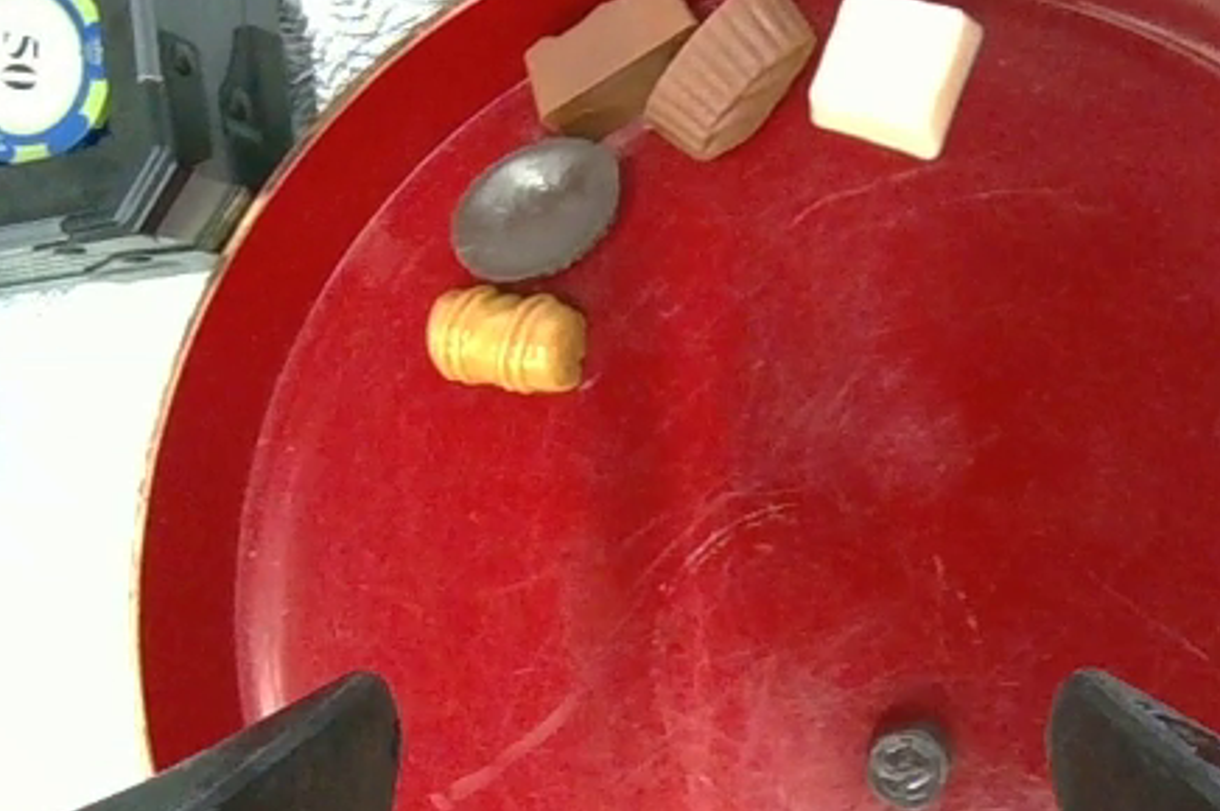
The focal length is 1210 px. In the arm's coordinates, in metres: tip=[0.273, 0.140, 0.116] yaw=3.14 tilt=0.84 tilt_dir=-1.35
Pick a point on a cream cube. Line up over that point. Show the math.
Cream cube: pixel (902, 48)
Spot straight below the gripper: (855, 603)
Error right in the picture ≈ 0.012 m
Error up in the picture ≈ 0.108 m
Picture right, in the arm's axes = (cos(yaw), sin(yaw)) = (cos(3.14), sin(3.14)) = (-1.000, 0.002)
Picture up, in the arm's axes = (-sin(yaw), cos(yaw)) = (-0.002, -1.000)
Move = error right · picture right + error up · picture up = 0.012 · (-1.000, 0.002) + 0.108 · (-0.002, -1.000) = (-0.012, -0.108) m
Goal = tip + move = (0.273, 0.140) + (-0.012, -0.108) = (0.261, 0.032) m
Distance to move = √((-0.012)² + (-0.108)²) = 0.109 m
Lined up already (within 0.02 m)? 0.109 ≥ 0.02, so no
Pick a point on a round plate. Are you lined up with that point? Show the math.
Round plate: pixel (894, 493)
Spot straight below the gripper: (855, 603)
Error right in the picture ≈ 0.008 m
Error up in the picture ≈ 0.023 m
Picture right, in the arm's axes = (cos(yaw), sin(yaw)) = (cos(3.14), sin(3.14)) = (-1.000, 0.002)
Picture up, in the arm's axes = (-sin(yaw), cos(yaw)) = (-0.002, -1.000)
Move = error right · picture right + error up · picture up = 0.008 · (-1.000, 0.002) + 0.023 · (-0.002, -1.000) = (-0.008, -0.023) m
Goal = tip + move = (0.273, 0.140) + (-0.008, -0.023) = (0.265, 0.117) m
Distance to move = √((-0.008)² + (-0.023)²) = 0.024 m
Lined up (within 0.02 m)? 0.024 ≥ 0.02, so no
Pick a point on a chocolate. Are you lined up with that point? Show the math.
Chocolate: pixel (597, 62)
Spot straight below the gripper: (855, 603)
Error right in the picture ≈ -0.047 m
Error up in the picture ≈ 0.109 m
Picture right, in the arm's axes = (cos(yaw), sin(yaw)) = (cos(3.14), sin(3.14)) = (-1.000, 0.002)
Picture up, in the arm's axes = (-sin(yaw), cos(yaw)) = (-0.002, -1.000)
Move = error right · picture right + error up · picture up = -0.047 · (-1.000, 0.002) + 0.109 · (-0.002, -1.000) = (0.047, -0.109) m
Goal = tip + move = (0.273, 0.140) + (0.047, -0.109) = (0.320, 0.031) m
Distance to move = √(0.047² + (-0.109)²) = 0.119 m
Lined up (within 0.02 m)? 0.119 ≥ 0.02, so no
